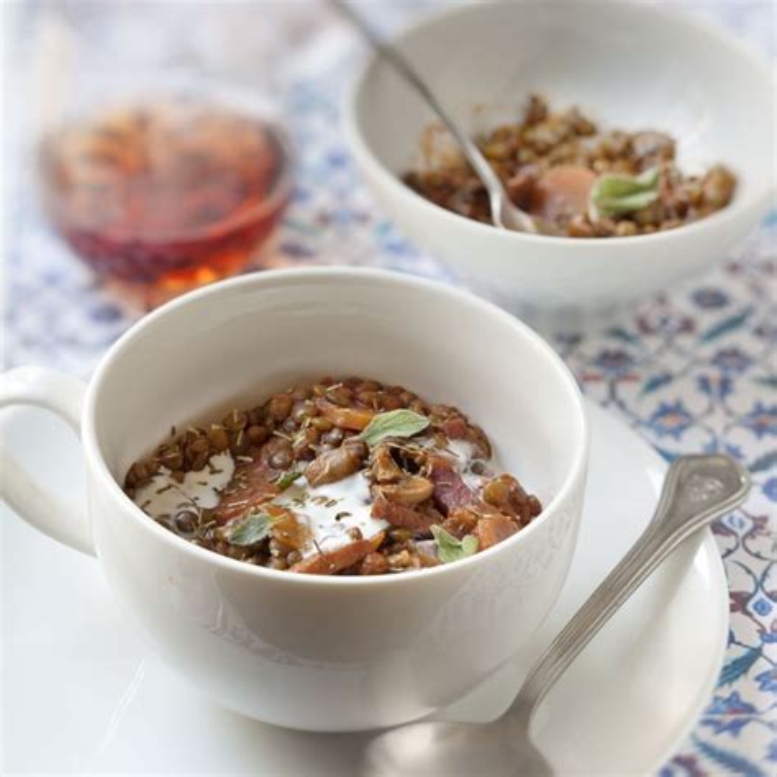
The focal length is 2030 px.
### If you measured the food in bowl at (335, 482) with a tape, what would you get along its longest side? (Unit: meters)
0.095 meters

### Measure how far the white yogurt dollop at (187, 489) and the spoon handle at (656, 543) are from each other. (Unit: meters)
0.112 meters

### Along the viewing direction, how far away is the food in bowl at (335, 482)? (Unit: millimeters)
466 millimeters

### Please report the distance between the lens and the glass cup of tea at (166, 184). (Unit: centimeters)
65.9 centimeters

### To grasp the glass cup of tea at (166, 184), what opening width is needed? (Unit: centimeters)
8.1 centimeters

